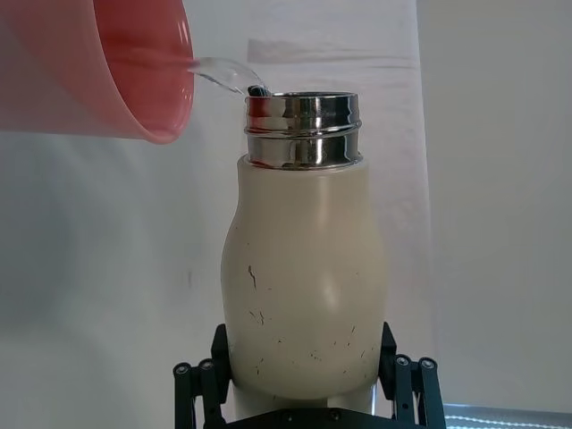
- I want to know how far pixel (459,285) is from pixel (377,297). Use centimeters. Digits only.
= 63.9
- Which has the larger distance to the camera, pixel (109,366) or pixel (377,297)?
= pixel (109,366)
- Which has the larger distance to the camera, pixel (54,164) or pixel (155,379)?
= pixel (155,379)
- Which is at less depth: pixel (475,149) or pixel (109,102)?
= pixel (109,102)
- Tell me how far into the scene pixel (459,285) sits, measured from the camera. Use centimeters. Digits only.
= 69.2
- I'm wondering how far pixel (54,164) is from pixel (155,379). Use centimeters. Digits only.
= 19.0
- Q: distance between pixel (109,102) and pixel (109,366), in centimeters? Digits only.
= 19.1
